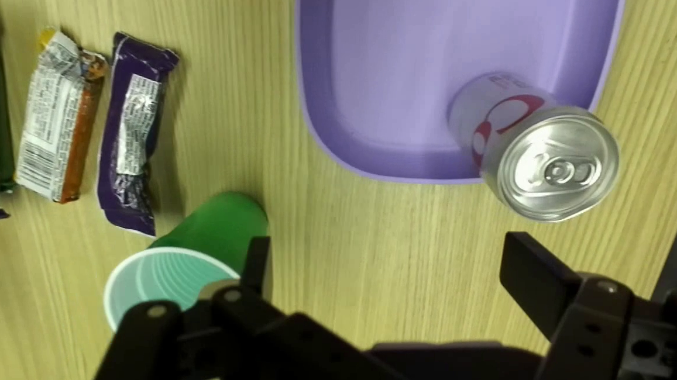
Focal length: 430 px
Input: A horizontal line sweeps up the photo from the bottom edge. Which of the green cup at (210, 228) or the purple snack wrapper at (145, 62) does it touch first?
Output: The green cup
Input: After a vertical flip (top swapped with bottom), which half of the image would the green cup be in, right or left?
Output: Left
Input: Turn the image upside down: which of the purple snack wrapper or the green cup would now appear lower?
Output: The purple snack wrapper
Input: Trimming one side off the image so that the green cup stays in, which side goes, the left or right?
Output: Right
